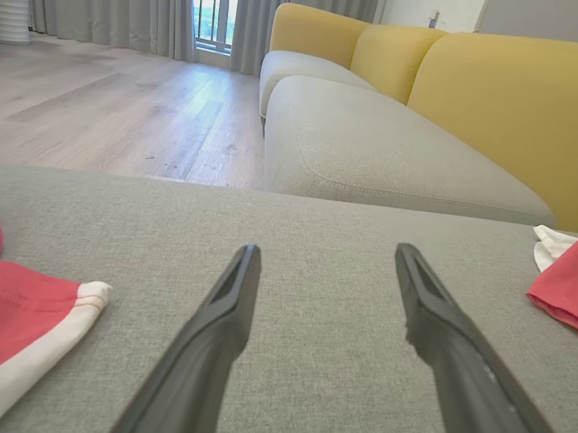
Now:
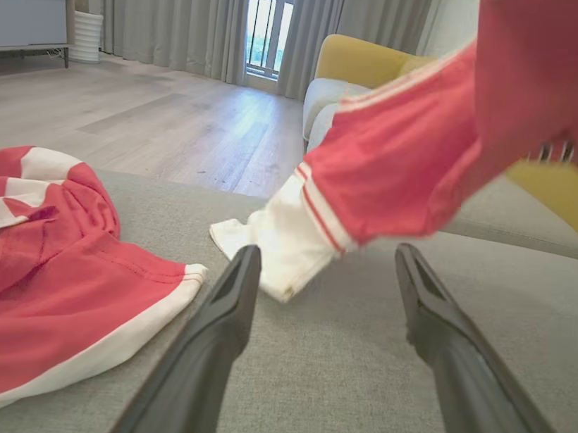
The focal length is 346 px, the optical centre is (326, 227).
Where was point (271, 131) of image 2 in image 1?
[225, 109]
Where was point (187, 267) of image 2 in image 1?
[82, 288]
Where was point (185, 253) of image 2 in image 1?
[89, 264]
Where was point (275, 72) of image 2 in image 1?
[227, 46]
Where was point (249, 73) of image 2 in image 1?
[200, 48]
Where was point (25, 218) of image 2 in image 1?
out of view
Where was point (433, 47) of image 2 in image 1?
[391, 14]
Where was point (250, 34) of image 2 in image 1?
[197, 5]
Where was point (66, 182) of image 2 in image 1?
out of view
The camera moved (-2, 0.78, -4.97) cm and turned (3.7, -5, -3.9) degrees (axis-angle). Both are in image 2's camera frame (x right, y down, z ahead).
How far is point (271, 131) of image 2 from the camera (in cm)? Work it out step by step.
Match in image 1: (225, 109)
Lens distortion: small
Corrected for the turn = (225, 109) rotated by (-3.7, 5, 3.9) degrees = (266, 130)
Shift in x = 266 - 271 = -5 px, too small to triangulate
Depth by eye ≈ 215.8 cm
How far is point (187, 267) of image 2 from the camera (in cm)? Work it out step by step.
Match in image 1: (82, 288)
Lens distortion: small
Corrected for the turn = (82, 288) rotated by (-3.7, 5, 3.9) degrees = (118, 292)
Shift in x = 118 - 187 = -69 px
Pixels from centre = 118 - 326 = -208 px
Depth = (focal length × move right - pixels from centre × move ahead) / shift = (346 × (-2) - (-208) × (-4.97)) / (-69) = (-692 - 1033.76) / (-69) = -1725.76 / (-69) = 25.0 cm
